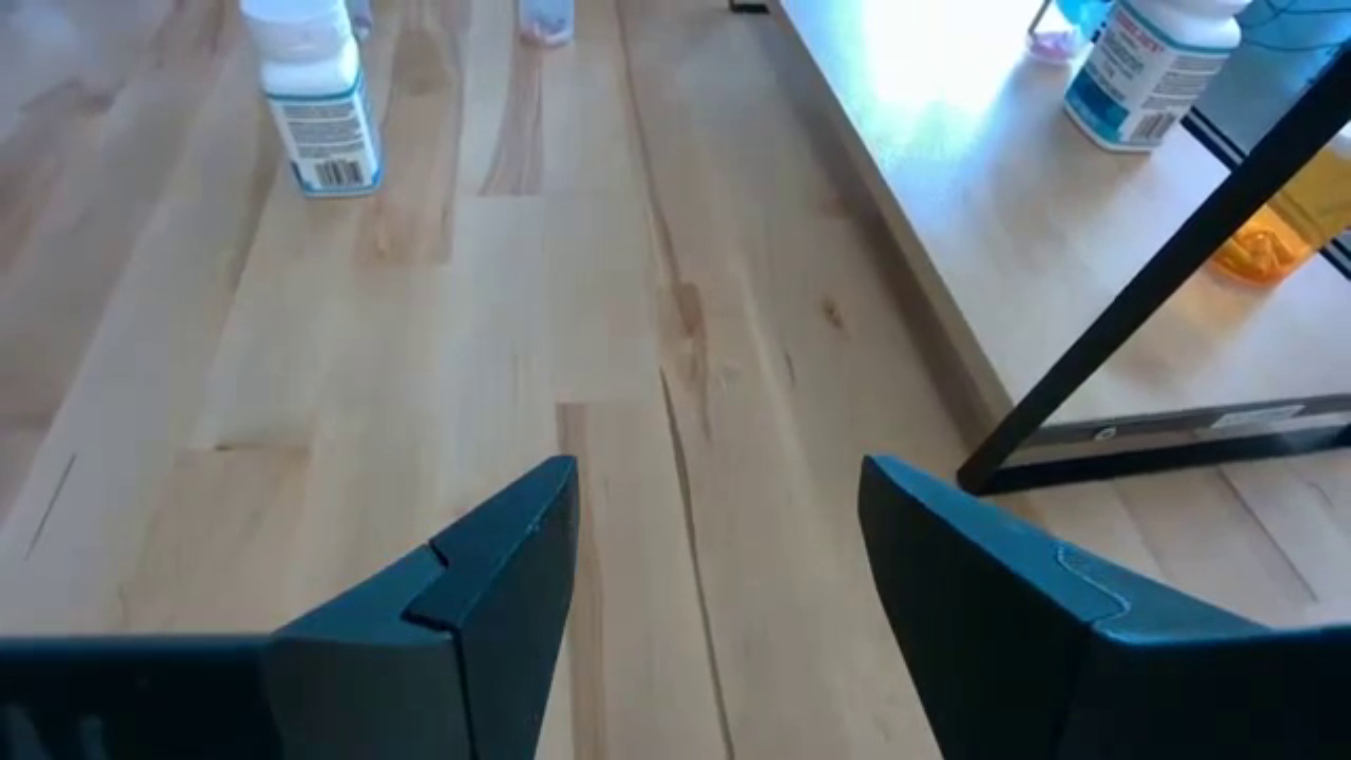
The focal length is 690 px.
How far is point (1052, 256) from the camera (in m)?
0.28
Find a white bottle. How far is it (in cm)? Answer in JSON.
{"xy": [326, 91], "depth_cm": 29.0}
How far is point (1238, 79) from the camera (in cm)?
46.5
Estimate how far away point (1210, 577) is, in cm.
25.0
